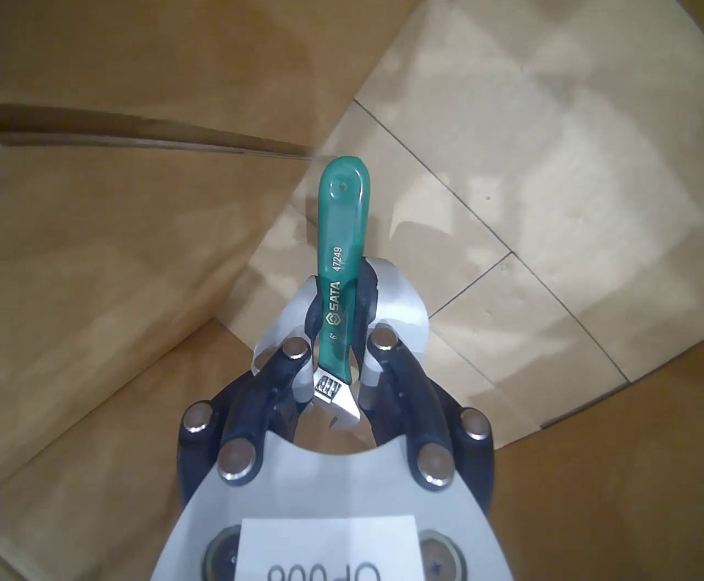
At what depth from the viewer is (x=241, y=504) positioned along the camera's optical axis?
0.070 m

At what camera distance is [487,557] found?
2.46 inches

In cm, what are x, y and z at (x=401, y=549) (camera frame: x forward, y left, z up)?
(6.2, -1.5, -6.8)

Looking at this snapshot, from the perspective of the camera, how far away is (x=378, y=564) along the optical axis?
60 millimetres

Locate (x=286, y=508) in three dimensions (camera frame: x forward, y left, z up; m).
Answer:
(0.069, 0.015, -0.063)

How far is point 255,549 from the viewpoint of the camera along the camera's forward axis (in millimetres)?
62

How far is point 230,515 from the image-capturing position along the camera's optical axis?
0.068m

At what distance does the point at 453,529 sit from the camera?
6.6 cm

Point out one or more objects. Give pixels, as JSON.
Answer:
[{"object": "adjustable wrench", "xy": [342, 220]}, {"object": "box floor", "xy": [550, 181]}]

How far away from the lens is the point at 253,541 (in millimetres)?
63

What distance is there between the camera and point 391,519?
0.219 feet
